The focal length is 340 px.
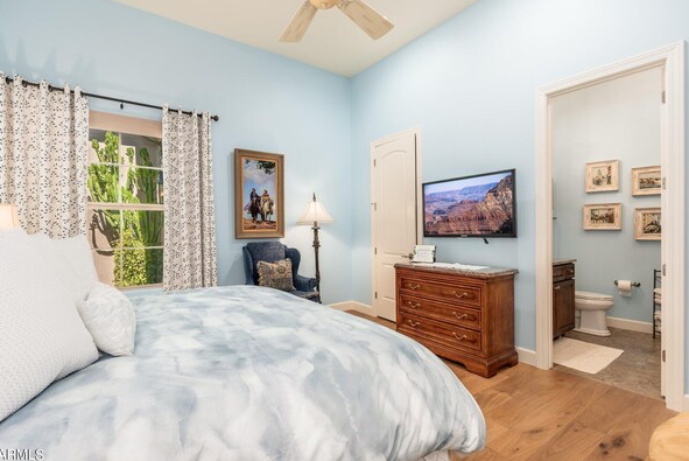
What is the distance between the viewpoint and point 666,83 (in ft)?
7.50

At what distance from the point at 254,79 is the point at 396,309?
126 inches

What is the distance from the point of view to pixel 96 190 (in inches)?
126

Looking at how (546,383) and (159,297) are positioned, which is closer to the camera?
(159,297)

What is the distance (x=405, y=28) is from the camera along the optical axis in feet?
12.3

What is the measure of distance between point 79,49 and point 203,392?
3662 mm

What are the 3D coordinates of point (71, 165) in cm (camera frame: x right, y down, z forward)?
(-248, -59, 296)

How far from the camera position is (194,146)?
357cm

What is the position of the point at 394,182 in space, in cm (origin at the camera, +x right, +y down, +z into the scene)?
(63, -61, 433)

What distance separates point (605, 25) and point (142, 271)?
4573 mm

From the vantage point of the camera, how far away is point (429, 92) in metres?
3.84

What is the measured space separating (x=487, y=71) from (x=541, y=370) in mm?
2750

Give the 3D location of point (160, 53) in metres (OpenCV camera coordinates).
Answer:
(-1.95, -1.87, 3.47)

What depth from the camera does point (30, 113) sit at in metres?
2.79

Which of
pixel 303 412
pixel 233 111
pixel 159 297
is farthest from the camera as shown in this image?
pixel 233 111

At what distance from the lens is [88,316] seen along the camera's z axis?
3.73 feet

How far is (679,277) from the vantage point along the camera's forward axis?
2.23 metres

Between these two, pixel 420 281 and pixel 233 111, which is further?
pixel 233 111

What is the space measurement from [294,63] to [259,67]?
1.72ft

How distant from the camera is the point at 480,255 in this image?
3.38 metres

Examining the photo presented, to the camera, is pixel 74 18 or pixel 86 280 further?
pixel 74 18

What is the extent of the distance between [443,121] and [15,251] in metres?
3.64

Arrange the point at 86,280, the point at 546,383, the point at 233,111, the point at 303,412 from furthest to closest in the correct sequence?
the point at 233,111, the point at 546,383, the point at 86,280, the point at 303,412
